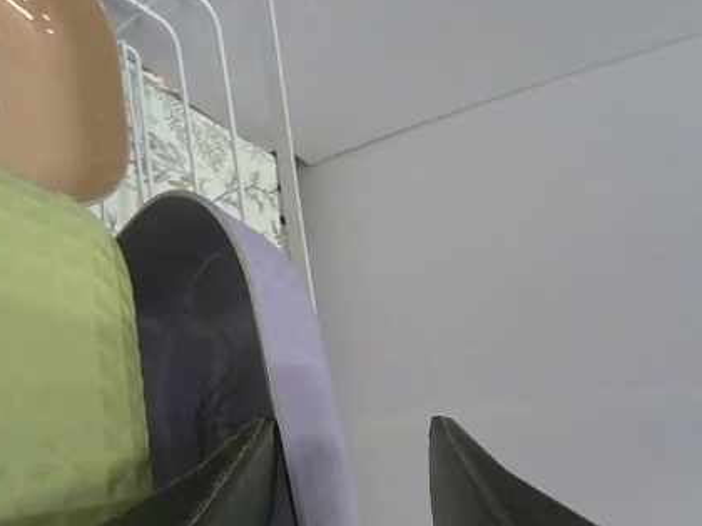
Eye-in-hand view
To reach the horizontal middle of the picture, the green dish at [49, 374] must slide right.
Pushing the rack at [266, 39] to the green dish at [49, 374] moves it, in depth from the camera, closer
To come in line with the gripper, the rack at [266, 39] has to travel across the image to the right.
Toward the green dish at [49, 374], the rack at [266, 39] must move in the image in this vertical direction: down.
